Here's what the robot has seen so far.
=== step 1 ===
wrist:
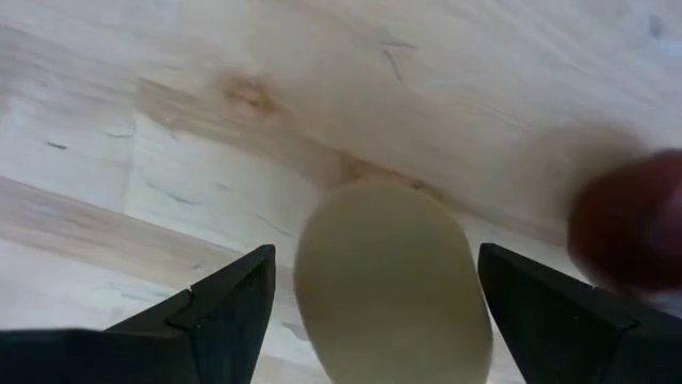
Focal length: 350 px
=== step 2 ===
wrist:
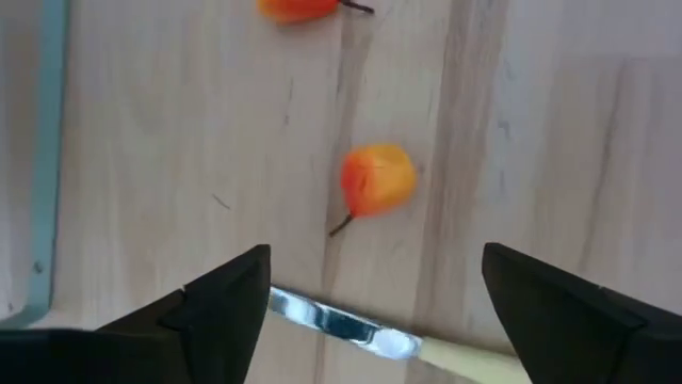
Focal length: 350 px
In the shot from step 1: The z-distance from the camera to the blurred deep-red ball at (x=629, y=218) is 9.4 centimetres.
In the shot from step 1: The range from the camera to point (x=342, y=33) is 9.1 centimetres.
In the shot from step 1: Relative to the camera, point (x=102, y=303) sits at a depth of 13.3 centimetres.
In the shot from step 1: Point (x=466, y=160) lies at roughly 10.5 centimetres from the camera.
